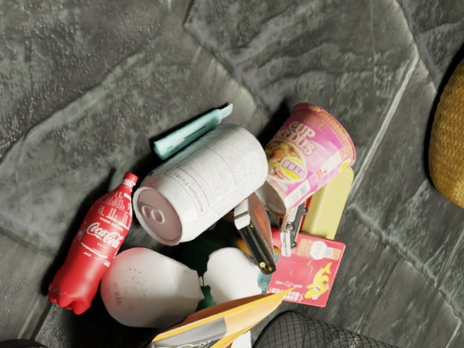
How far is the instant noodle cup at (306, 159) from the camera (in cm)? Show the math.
Endpoints: (257, 193), (342, 126)
Physical span ≈ 12.7 cm
Span in the image = √((342 - 257)² + (193 - 126)²) = 108 px
Focal length ≈ 850 px
Depth = focal length × physical span / span in the image = 850 × 12.7 / 108 = 100.0 cm
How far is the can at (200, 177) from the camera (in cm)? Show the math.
Endpoints: (141, 226), (259, 142)
Physical span ≈ 14.8 cm
Span in the image = √((259 - 141)² + (226 - 142)²) = 145 px
Depth = focal length × physical span / span in the image = 850 × 14.8 / 145 = 86.8 cm
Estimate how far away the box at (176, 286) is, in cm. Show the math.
Endpoints: (99, 289), (261, 290)
Physical span ≈ 16.5 cm
Span in the image = √((261 - 99)² + (290 - 289)²) = 162 px
Depth = focal length × physical span / span in the image = 850 × 16.5 / 162 = 86.6 cm
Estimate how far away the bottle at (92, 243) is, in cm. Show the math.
Endpoints: (132, 173), (62, 307)
Physical span ≈ 14.3 cm
Span in the image = √((132 - 62)² + (307 - 173)²) = 151 px
Depth = focal length × physical span / span in the image = 850 × 14.3 / 151 = 80.5 cm
